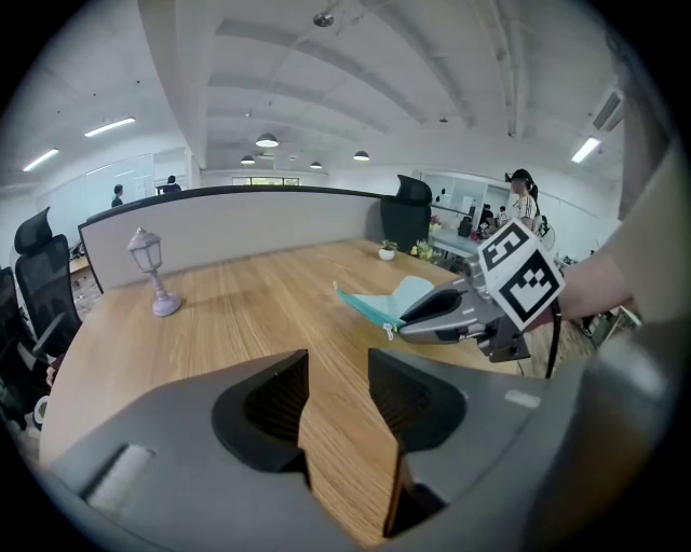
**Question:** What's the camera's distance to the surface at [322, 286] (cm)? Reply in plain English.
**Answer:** Along the camera's viewing axis, the surface at [322, 286] is 43.5 centimetres out.

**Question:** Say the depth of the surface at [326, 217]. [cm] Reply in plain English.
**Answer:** The surface at [326, 217] lies at roughly 76.4 centimetres from the camera.

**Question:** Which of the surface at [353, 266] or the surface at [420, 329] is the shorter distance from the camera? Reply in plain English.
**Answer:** The nearer to the camera, of the surface at [353, 266] and the surface at [420, 329], is the surface at [420, 329].

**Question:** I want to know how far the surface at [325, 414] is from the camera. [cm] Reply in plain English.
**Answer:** The camera is separated from the surface at [325, 414] by 16.3 centimetres.

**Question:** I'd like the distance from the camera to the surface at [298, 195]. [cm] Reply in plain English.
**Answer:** The z-distance from the camera to the surface at [298, 195] is 63.6 centimetres.

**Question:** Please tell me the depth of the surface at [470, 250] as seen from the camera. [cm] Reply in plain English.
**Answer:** The distance from the camera to the surface at [470, 250] is 104.7 centimetres.

